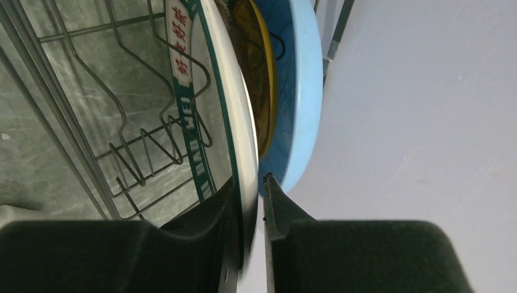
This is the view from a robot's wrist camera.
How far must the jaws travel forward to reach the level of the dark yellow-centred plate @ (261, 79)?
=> 2.9 inches.
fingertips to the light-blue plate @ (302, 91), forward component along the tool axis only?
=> 1.7 inches.
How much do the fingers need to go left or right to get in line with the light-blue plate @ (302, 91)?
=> Right 1.1 inches.
